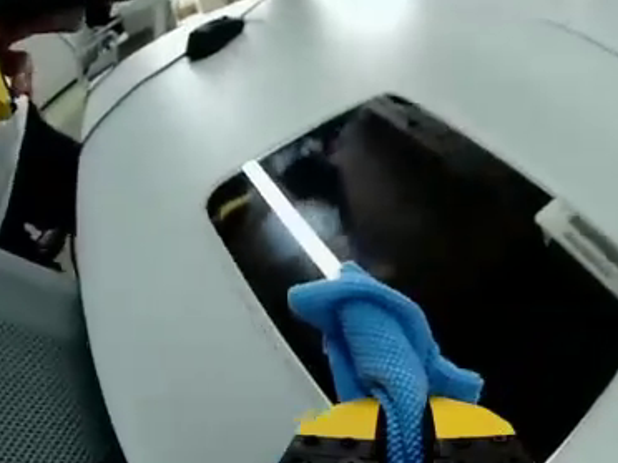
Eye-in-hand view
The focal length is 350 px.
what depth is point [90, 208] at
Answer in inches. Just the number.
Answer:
10.4
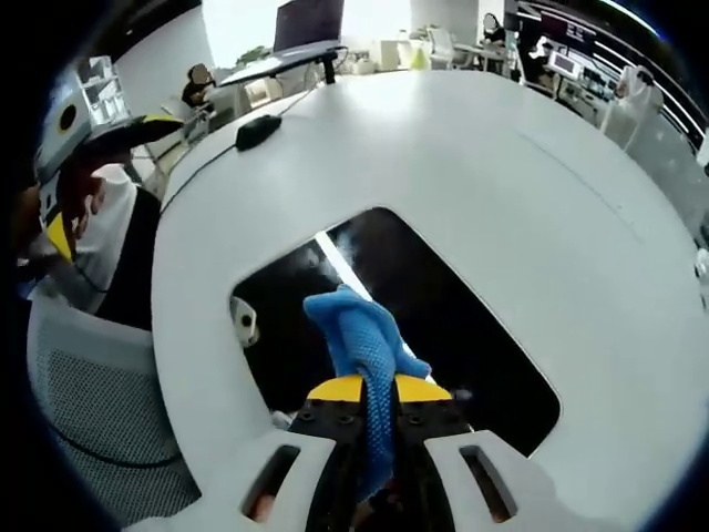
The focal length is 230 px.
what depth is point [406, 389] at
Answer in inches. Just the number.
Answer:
3.5
